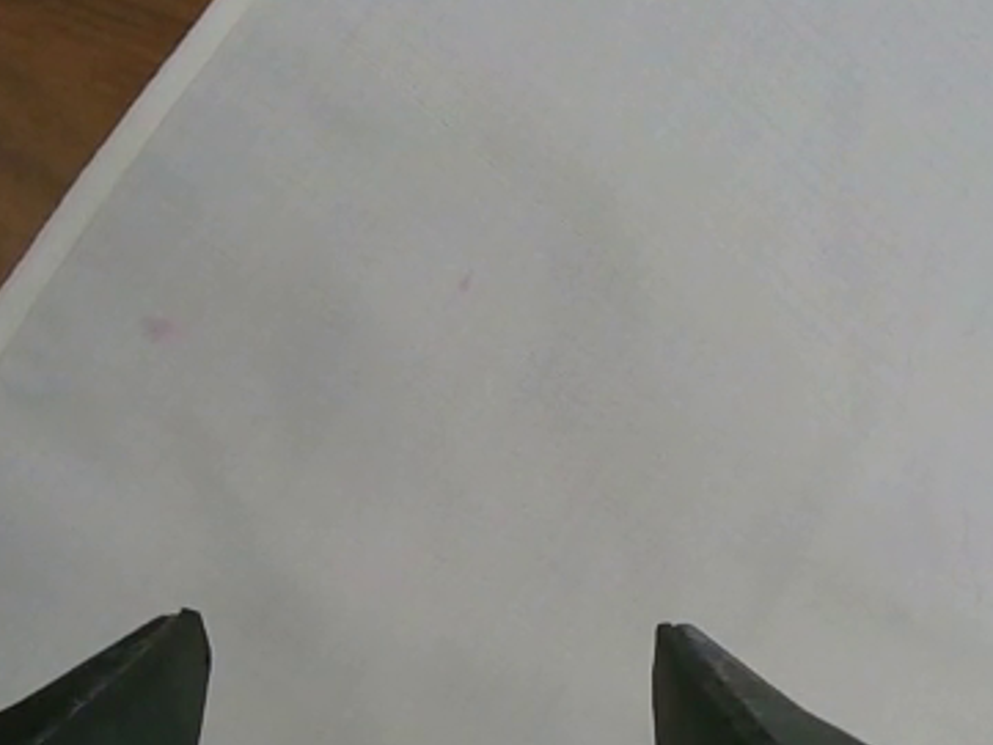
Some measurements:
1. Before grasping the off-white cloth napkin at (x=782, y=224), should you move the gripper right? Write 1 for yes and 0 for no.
1
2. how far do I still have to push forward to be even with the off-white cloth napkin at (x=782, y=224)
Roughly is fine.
The off-white cloth napkin at (x=782, y=224): 8 inches.
